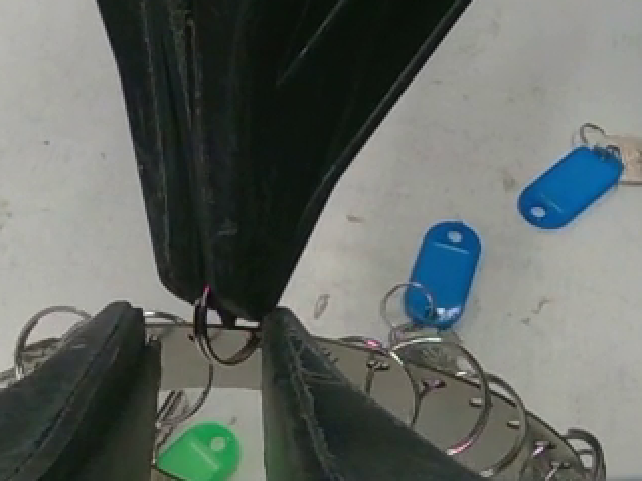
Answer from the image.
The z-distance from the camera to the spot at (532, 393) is 31.5 cm.
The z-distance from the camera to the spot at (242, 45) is 12.2 cm.
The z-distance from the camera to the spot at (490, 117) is 38.7 cm.
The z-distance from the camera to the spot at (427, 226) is 35.5 cm.
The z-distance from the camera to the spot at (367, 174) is 37.0 cm.
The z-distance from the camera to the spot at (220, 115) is 12.7 cm.
